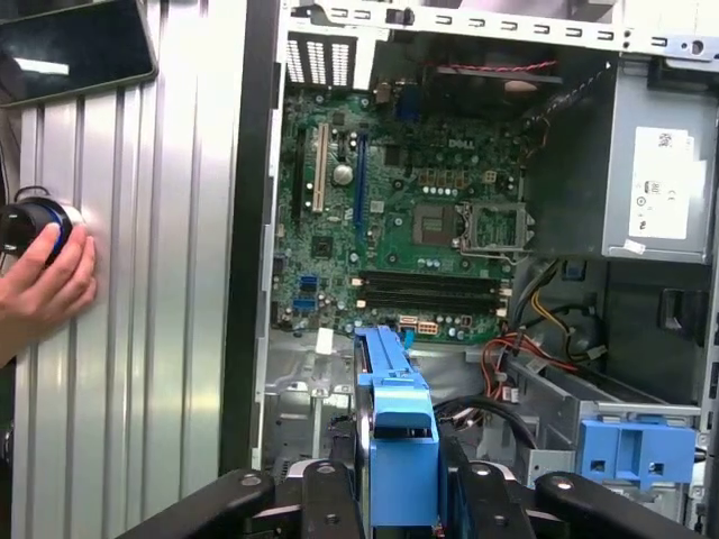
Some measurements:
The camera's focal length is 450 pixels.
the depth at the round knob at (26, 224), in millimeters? 407 mm
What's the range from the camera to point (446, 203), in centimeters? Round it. 45 cm
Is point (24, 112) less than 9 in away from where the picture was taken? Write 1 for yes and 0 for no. 0
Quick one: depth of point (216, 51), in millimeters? 453 mm
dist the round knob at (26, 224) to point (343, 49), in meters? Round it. 0.33 m
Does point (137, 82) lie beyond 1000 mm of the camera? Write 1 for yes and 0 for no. 0
